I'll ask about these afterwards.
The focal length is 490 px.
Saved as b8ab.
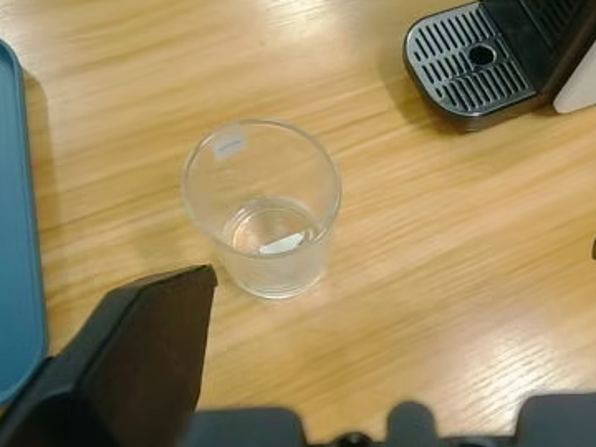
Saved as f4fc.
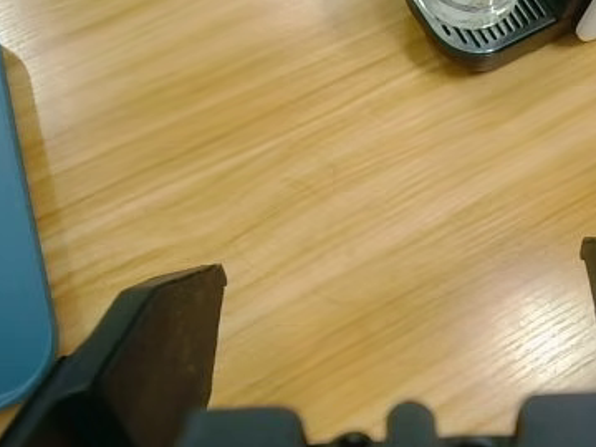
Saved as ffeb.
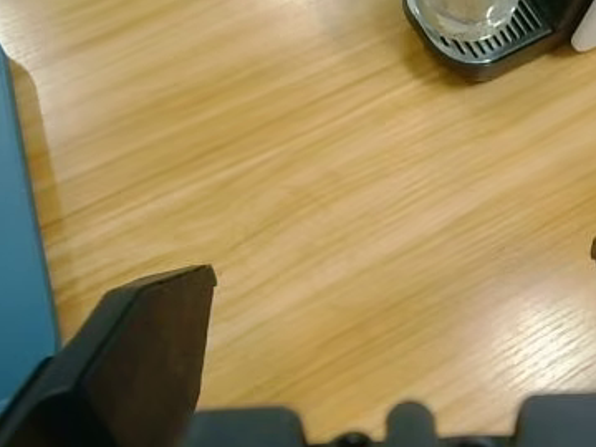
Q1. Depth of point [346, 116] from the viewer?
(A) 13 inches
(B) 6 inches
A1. A

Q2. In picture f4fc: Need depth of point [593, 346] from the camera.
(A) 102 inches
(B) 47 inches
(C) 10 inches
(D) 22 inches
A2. C

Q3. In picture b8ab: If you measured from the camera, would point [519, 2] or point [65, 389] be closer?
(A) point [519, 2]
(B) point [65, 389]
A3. B

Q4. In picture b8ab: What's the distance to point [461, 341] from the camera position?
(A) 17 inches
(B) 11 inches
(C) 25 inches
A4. B

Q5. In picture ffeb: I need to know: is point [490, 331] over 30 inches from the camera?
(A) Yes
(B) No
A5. B

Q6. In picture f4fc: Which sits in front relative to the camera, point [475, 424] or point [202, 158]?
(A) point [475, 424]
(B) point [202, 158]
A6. A

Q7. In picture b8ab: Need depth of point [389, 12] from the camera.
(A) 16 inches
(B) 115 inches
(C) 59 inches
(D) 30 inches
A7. A

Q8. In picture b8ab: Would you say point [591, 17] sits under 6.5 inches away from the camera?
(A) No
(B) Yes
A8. A

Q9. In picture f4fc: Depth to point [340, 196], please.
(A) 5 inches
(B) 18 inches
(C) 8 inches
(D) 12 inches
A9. D

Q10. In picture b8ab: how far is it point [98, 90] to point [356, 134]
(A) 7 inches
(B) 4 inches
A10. A

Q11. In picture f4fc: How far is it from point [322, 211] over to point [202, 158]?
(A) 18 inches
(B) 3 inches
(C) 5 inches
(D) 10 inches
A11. B

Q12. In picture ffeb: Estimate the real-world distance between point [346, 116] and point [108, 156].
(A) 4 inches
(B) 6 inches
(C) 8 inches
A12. B

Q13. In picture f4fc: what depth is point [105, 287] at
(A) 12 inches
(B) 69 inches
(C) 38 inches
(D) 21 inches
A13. A

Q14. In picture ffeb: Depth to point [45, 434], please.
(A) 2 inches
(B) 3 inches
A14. B

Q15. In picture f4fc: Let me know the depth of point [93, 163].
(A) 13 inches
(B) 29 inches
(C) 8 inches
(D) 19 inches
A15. A

